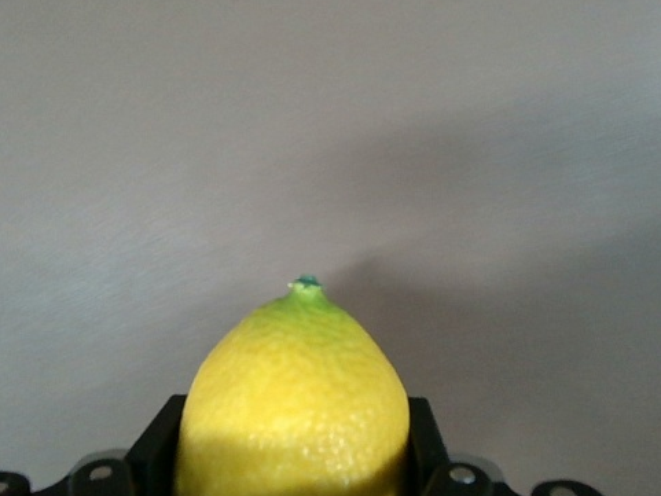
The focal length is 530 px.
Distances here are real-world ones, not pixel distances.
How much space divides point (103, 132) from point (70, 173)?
20 millimetres

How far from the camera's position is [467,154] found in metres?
0.200

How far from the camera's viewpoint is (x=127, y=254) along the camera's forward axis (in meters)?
0.205

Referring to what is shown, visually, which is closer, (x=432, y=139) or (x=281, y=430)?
(x=281, y=430)

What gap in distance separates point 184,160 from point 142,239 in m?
0.035

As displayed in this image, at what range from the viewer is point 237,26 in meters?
0.198

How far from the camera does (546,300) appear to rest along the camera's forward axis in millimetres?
202

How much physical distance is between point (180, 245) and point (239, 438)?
0.105 m

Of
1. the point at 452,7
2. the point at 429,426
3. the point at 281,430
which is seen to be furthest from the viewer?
the point at 452,7

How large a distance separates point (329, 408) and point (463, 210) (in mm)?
110

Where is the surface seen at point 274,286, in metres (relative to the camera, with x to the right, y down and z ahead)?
(-0.021, 0.015, 0.204)

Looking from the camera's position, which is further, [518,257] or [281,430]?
[518,257]

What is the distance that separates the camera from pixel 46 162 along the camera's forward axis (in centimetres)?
20.3

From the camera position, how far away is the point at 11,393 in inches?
8.22

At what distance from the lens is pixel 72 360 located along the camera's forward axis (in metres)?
0.207

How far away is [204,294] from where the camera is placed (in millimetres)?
205

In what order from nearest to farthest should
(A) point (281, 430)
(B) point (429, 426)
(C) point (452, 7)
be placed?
(A) point (281, 430) < (B) point (429, 426) < (C) point (452, 7)

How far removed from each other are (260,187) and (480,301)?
9.4 centimetres

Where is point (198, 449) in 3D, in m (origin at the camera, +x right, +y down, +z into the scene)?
(-0.030, 0.046, 0.121)

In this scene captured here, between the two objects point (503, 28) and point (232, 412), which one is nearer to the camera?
point (232, 412)

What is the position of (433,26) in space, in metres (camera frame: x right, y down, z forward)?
(0.039, -0.083, 0.197)

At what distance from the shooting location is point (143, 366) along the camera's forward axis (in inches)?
8.15

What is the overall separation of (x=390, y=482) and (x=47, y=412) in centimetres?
15.3
